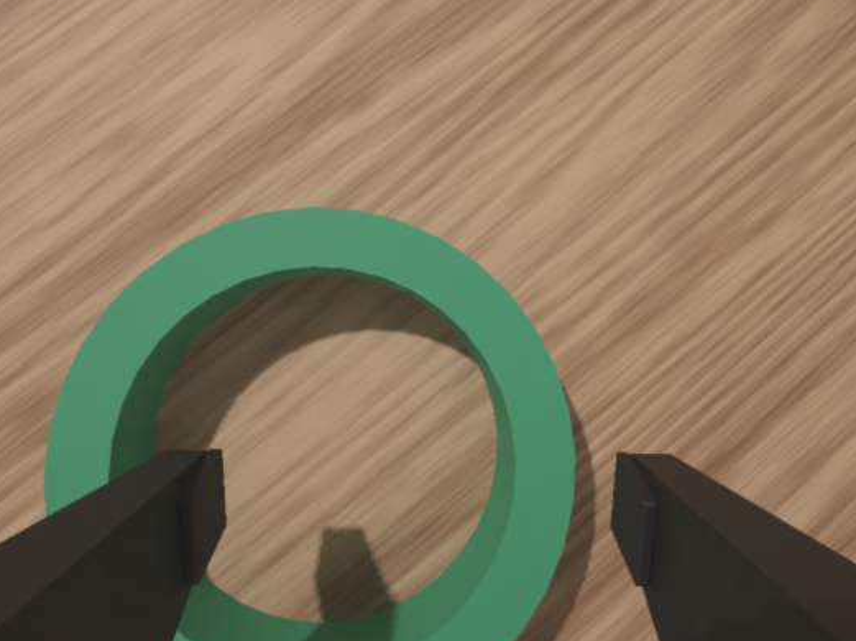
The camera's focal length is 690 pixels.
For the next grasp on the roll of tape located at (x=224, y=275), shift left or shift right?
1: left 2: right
1
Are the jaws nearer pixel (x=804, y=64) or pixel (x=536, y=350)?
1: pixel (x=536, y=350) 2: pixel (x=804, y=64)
1
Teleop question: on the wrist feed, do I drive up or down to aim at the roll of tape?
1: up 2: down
1
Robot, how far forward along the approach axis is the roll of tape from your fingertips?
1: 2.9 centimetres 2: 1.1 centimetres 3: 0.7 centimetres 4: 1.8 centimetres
1
